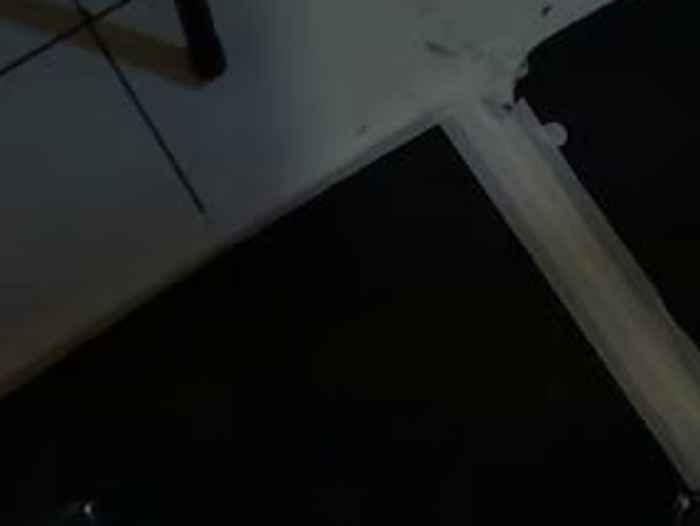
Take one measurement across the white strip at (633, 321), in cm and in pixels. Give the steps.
Actual size ≈ 5.6 cm
Edges: (596, 348), (661, 302)
Apparent size = √((661 − 596)² + (348 − 302)²) = 80 px
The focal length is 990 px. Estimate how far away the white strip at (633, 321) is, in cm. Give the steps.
Depth = focal length × actual size ÷ apparent size = 990 × 5.6 ÷ 80 = 69.3 cm
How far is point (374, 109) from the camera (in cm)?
71.3
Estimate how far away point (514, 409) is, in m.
0.693
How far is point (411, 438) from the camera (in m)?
0.693
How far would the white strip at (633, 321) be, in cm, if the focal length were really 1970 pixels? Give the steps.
Depth = focal length × actual size ÷ apparent size = 1970 × 5.6 ÷ 80 = 137.9 cm
